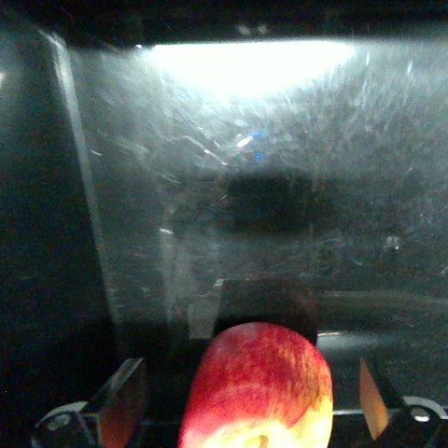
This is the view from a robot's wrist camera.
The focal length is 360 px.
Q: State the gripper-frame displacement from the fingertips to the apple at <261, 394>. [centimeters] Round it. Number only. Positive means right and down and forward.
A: +0, +0, -2
